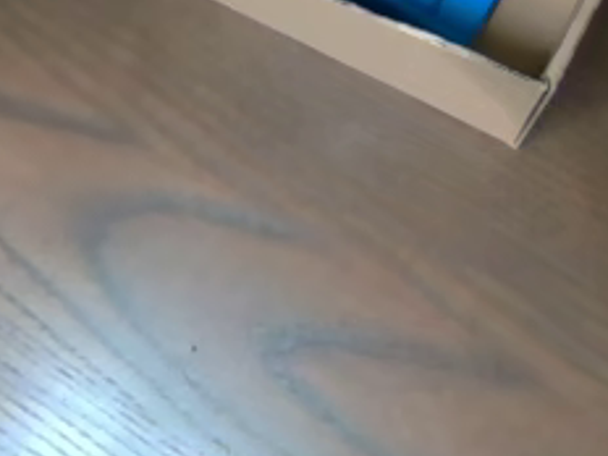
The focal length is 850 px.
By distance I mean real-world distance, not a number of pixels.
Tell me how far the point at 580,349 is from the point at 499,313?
0.115ft

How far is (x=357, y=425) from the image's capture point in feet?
1.150

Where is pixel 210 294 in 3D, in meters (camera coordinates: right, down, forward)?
(-0.039, 0.028, 0.364)

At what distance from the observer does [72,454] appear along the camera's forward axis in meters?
0.364

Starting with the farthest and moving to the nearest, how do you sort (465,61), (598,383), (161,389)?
(161,389) > (598,383) > (465,61)

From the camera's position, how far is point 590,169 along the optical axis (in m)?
0.350

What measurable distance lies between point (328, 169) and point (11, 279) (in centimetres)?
14.8

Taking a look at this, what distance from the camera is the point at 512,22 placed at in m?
0.359

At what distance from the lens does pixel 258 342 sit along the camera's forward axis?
35.9 cm

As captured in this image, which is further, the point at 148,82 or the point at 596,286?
the point at 148,82

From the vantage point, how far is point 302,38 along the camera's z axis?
36.2 centimetres

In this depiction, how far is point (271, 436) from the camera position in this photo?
13.95 inches

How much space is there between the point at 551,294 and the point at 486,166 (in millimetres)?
59

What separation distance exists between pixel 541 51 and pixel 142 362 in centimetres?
21.4

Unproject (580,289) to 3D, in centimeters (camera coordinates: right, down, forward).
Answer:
(11.2, 2.5, 34.5)

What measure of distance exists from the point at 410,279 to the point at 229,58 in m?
0.124

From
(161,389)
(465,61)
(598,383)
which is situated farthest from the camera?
(161,389)

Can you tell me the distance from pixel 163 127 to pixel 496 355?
0.172 m

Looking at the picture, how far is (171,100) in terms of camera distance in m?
0.375

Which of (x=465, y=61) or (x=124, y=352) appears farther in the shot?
(x=124, y=352)

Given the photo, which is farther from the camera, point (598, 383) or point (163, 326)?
point (163, 326)

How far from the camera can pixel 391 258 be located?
35.6 centimetres

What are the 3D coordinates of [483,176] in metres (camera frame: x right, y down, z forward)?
(0.075, -0.022, 0.355)
